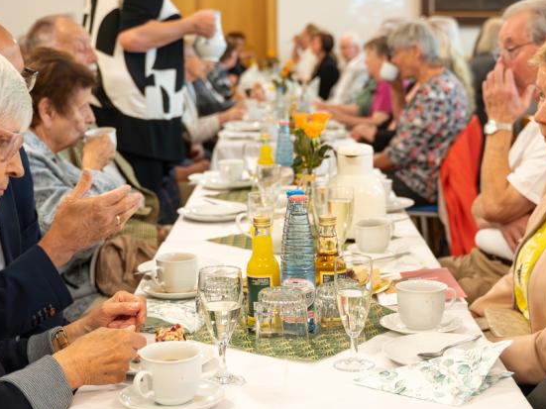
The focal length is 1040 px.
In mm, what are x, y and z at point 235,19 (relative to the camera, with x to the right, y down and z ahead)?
(-444, -2195, 12605)

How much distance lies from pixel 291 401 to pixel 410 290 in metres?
0.43

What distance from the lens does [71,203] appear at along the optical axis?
224cm

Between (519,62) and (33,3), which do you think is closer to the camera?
(519,62)

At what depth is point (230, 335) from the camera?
1768mm

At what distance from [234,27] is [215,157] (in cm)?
707

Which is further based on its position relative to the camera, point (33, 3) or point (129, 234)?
point (33, 3)

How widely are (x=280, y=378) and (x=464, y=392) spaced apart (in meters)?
0.31

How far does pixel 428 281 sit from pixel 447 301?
247 mm

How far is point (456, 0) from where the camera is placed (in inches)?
476

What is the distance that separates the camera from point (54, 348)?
2.00 meters

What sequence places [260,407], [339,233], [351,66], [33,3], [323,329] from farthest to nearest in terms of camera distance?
[33,3] > [351,66] > [339,233] > [323,329] > [260,407]

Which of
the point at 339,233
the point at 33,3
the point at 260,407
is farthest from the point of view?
the point at 33,3

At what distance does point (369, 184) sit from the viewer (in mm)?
2961

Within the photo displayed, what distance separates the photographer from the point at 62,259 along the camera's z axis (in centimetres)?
229

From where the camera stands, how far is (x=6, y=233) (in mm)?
2481

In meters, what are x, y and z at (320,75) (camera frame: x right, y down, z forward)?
(0.46, -1.24, 10.15)

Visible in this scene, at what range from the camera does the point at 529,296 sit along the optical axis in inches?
89.5

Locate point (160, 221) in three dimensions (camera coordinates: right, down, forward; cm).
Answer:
(-53, 8, 491)

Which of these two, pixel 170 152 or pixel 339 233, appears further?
pixel 170 152

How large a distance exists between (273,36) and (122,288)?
967 centimetres

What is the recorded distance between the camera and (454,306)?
2.16m

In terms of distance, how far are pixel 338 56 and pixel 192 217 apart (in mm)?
8599
